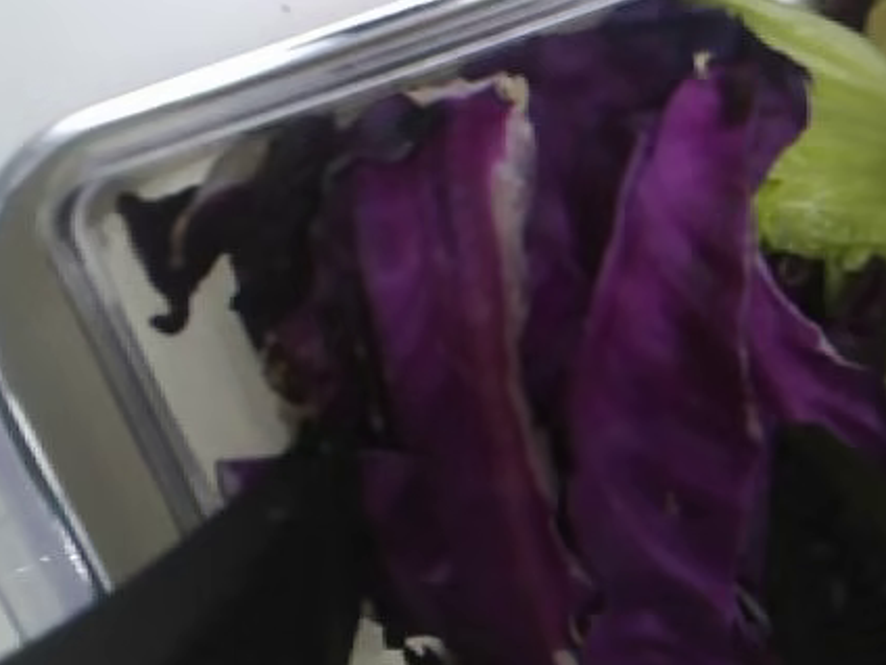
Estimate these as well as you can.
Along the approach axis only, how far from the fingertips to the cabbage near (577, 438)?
Approximately 25 millimetres

